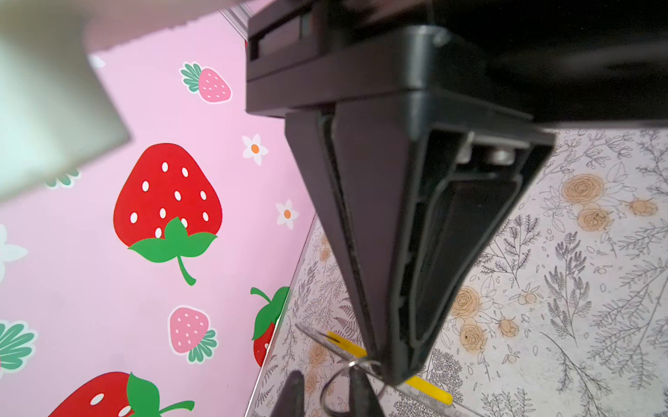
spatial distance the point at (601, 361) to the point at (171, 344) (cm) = 54
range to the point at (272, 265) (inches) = 25
